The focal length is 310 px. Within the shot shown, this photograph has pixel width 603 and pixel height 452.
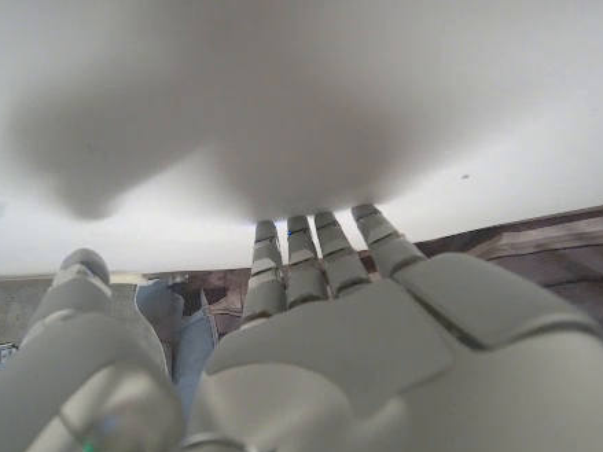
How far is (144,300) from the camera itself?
0.93 metres

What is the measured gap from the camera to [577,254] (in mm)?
479

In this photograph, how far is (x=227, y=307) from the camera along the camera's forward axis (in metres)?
0.89

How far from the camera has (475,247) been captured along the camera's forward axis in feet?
1.76

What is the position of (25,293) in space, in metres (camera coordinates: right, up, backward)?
(-0.672, -0.151, -0.685)

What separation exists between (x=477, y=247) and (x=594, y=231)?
137mm

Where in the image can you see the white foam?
(252, 58)

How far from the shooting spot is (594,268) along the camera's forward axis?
46.6 cm

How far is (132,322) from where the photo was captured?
88.0cm

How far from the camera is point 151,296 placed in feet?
3.14

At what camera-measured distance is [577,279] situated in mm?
473

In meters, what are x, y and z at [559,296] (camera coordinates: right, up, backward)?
(0.368, -0.093, -0.479)
